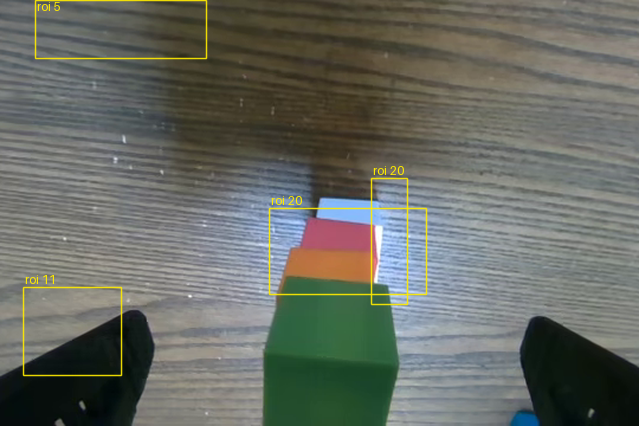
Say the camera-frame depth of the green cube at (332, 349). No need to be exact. Maybe 3 in.
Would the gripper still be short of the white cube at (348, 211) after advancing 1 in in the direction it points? Yes
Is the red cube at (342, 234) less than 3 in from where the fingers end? Yes
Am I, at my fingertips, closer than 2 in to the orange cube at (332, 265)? Yes
